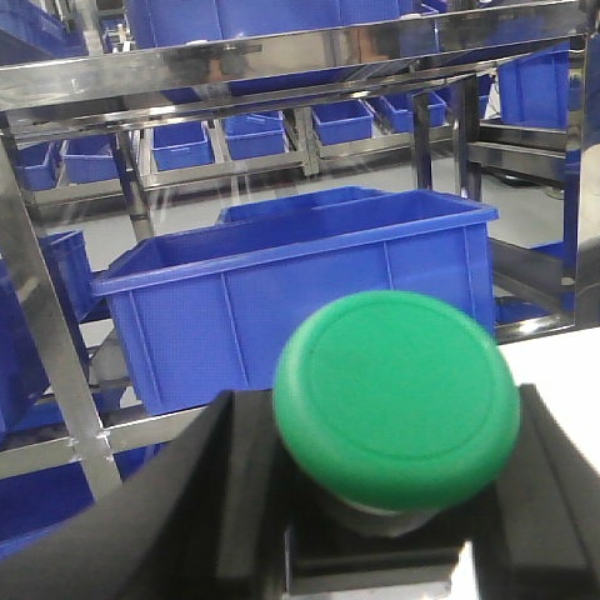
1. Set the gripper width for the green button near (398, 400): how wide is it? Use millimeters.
34
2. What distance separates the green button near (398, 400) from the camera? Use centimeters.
8.4
